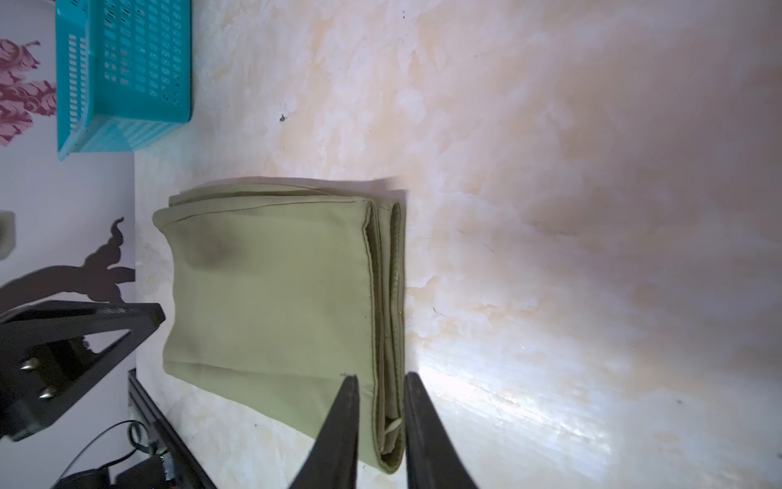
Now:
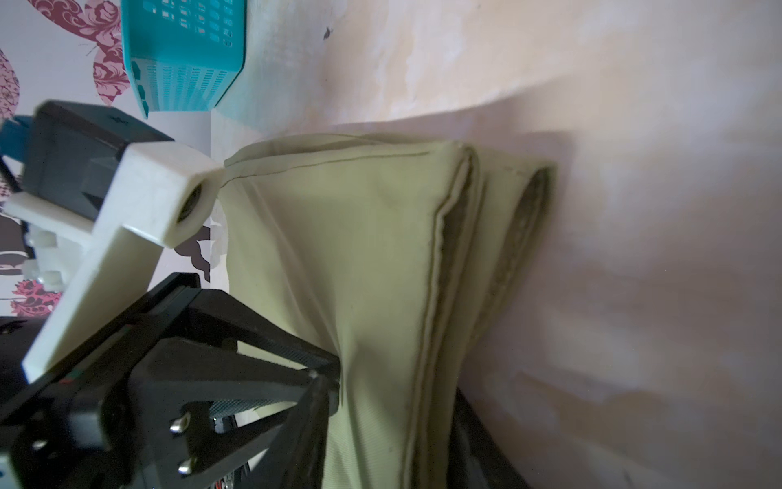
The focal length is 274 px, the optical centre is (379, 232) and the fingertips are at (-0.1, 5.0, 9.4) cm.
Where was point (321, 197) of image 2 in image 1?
[290, 222]
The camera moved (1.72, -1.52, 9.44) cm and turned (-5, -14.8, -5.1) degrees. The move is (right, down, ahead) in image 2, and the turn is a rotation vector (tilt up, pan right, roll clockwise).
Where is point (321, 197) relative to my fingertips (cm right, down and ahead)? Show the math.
In image 1: (290, 222)
Lens distortion: small
Corrected for the turn = (290, 222) rotated by (5, 14.8, 5.1) degrees = (365, 194)
Shift in x = 365 - 321 = 44 px
Pixels from centre = 365 - 379 = -14 px
Depth = (focal length * move right - pixels from centre * move ahead) / shift = (274 * 1.72 - (-14) * 9.44) / 44 = (471.28 - (-132.16)) / 44 = 603.44 / 44 = 13.7 cm
Right of the camera = (x - centre x) * depth / focal length = (321 - 379) * 13.7 / 274 = -2.9 cm
Down from the camera = (y - centre y) * depth / focal length = (197 - 232) * 13.7 / 274 = -1.8 cm
From the fingertips = (right, down, depth) - fingertips = (-2.9, -1.8, 13.7) - (-0.1, 5.0, 9.4) = (-2.8, -6.8, 4.3) cm
Between the fingers? no
